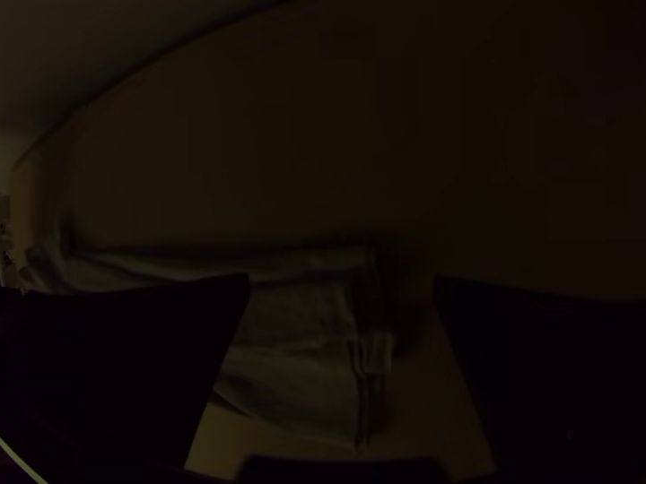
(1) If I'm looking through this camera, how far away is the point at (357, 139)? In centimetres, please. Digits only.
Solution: 20.9
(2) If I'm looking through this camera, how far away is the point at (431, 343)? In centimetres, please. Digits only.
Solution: 21.3
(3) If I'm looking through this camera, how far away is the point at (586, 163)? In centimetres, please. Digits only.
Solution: 15.9
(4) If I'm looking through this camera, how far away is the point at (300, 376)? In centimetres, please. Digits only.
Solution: 24.6
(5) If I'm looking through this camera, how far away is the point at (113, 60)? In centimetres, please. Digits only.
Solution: 26.4
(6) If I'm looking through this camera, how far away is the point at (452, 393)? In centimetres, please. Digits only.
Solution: 21.3
